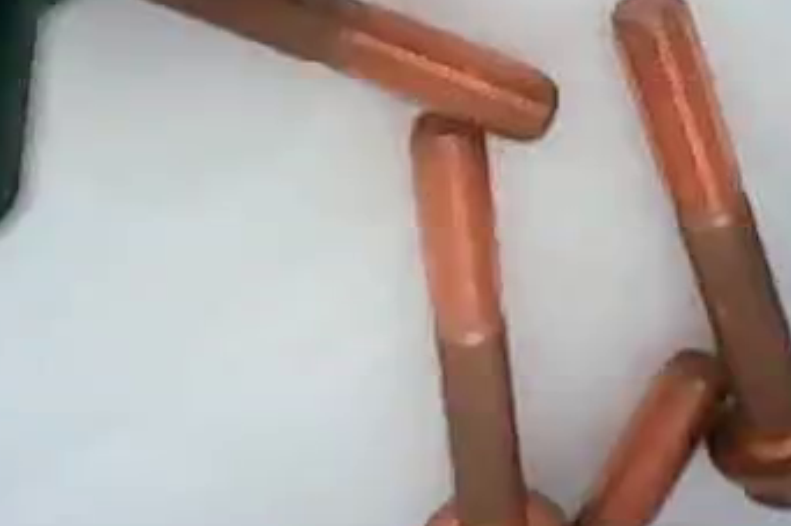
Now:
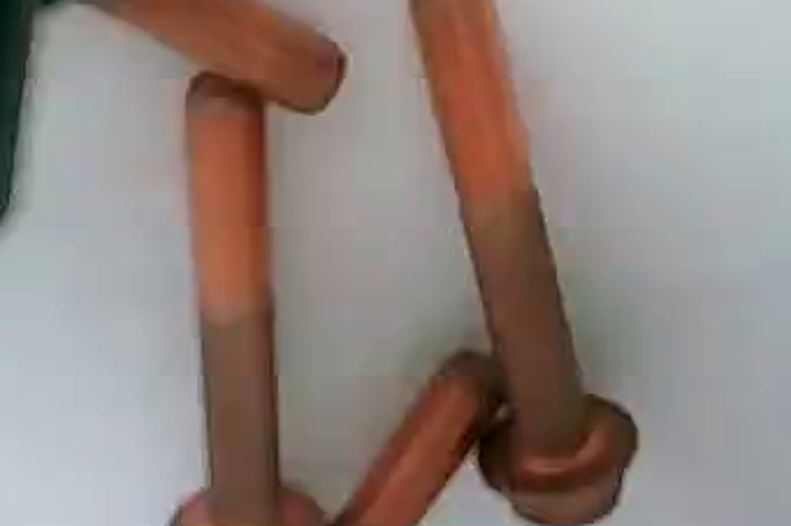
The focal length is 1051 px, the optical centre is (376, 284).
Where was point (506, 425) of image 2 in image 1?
[733, 416]
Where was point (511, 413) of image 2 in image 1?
[737, 405]
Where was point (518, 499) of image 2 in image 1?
[749, 484]
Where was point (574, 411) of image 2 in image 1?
out of view
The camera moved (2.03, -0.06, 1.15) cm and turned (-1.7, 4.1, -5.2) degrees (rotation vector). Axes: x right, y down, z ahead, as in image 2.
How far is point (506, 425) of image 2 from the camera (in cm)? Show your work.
Same point in image 1: (733, 416)
Lens distortion: small
Corrected for the turn = (733, 416) rotated by (1.7, -4.1, 5.2) degrees = (638, 410)
Shift in x = 638 − 506 = 132 px
Pixels from centre = 638 − 376 = 262 px
Depth = (focal length × move right − pixels from centre × move ahead) ÷ shift = (1051 × 2.03 − 262 × 1.15) ÷ 132 = (2133.53 − 301.3) ÷ 132 = 1832.23 ÷ 132 = 13.9 cm
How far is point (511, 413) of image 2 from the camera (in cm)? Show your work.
Same point in image 1: (737, 405)
Lens distortion: small
Corrected for the turn = (737, 405) rotated by (1.7, -4.1, 5.2) degrees = (643, 399)
Shift in x = 643 − 511 = 132 px
Pixels from centre = 643 − 376 = 267 px
Depth = (focal length × move right − pixels from centre × move ahead) ÷ shift = (1051 × 2.03 − 267 × 1.15) ÷ 132 = (2133.53 − 307.05) ÷ 132 = 1826.48 ÷ 132 = 13.8 cm
